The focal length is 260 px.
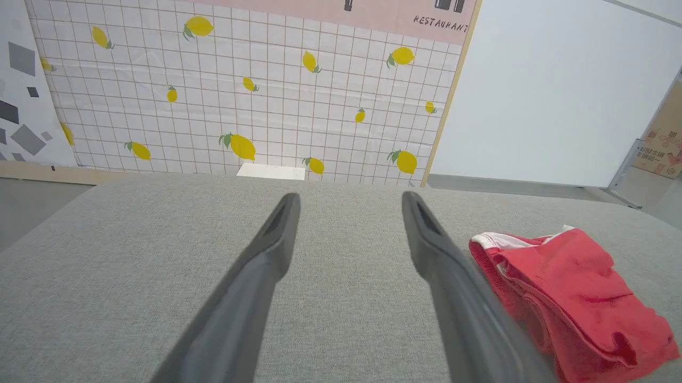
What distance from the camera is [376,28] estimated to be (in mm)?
768

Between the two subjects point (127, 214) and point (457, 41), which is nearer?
point (127, 214)

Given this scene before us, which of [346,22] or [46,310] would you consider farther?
[346,22]

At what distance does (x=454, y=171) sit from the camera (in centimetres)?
122.0

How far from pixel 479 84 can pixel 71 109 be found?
4.731 ft

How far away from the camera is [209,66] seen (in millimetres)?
779

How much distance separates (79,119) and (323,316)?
1.069 m

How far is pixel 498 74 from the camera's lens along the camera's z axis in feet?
3.337

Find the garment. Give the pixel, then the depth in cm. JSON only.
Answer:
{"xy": [573, 289], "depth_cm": 23.0}

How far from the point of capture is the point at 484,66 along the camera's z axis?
3.272 ft

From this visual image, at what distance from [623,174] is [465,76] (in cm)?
104.1

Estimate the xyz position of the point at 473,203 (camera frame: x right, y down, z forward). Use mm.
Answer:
(229, 36, 440)

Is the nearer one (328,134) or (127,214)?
(127,214)

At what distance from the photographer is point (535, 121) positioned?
1.126 metres

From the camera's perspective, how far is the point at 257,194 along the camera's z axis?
0.389 metres

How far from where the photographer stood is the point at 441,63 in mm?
826

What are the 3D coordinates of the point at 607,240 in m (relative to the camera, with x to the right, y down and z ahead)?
(0.411, 0.090, 0.379)

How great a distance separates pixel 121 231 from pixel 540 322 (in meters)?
0.434
